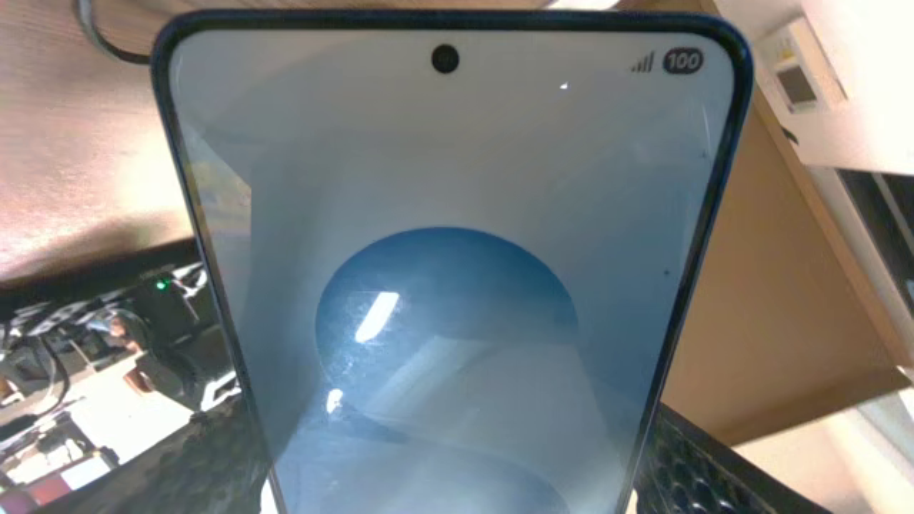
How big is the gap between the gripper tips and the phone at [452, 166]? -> 2.2 inches.
